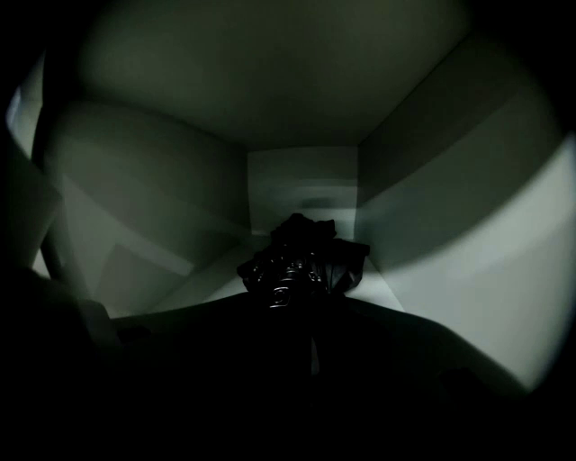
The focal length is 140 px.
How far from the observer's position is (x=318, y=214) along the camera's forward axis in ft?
1.084

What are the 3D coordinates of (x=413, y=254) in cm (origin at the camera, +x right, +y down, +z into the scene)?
(14.1, 2.9, 12.1)

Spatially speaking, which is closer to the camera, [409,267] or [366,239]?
[409,267]

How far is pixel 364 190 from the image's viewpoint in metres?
0.266

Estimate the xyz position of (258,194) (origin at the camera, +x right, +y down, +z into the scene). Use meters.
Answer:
(-0.079, -0.088, 0.345)

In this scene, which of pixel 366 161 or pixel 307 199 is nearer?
pixel 366 161

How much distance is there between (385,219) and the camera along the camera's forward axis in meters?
0.191

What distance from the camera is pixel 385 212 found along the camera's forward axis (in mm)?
192

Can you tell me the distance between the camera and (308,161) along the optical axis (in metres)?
0.297

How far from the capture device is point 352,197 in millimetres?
309

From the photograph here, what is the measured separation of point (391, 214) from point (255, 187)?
1.007ft

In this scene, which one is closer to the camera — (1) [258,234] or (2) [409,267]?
(2) [409,267]

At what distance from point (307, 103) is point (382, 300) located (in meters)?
0.253

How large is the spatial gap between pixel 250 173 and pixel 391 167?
31.1cm

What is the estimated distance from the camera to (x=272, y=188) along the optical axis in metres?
0.332

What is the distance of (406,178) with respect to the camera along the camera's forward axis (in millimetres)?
132

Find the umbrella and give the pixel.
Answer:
(301,257)

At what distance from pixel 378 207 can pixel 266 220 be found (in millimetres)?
262
